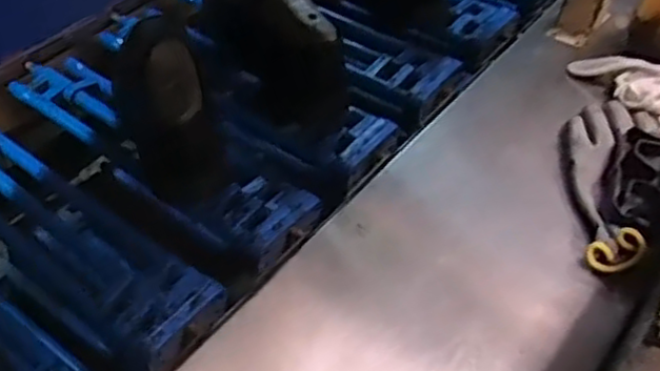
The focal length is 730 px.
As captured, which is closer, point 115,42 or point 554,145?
point 554,145

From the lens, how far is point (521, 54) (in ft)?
2.786

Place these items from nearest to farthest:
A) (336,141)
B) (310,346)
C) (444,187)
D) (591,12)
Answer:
1. (310,346)
2. (444,187)
3. (336,141)
4. (591,12)

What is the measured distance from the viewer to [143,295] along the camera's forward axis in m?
0.608

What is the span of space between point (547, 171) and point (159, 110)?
374mm

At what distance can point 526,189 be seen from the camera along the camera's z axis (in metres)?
0.728

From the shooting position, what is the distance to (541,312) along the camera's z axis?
625 mm

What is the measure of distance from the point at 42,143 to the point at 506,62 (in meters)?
0.564

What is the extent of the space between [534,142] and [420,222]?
0.174 m

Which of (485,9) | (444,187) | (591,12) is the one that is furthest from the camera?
(485,9)

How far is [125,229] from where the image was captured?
2.345 ft

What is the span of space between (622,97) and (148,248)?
0.495 m

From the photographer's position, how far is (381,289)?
0.624 metres

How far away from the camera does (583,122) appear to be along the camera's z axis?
76.9 centimetres

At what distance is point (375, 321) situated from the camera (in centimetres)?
60.1

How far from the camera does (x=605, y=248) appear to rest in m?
0.657

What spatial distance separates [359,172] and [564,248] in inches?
8.03

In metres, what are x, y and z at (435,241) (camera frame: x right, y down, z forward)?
(0.086, 0.048, 0.664)

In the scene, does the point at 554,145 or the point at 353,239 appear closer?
the point at 353,239

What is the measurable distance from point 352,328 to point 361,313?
1.7cm

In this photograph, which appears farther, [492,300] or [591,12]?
[591,12]

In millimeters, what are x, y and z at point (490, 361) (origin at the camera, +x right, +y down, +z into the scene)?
(115, 132, 585)

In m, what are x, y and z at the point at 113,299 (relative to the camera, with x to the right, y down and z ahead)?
(-0.190, 0.101, 0.616)
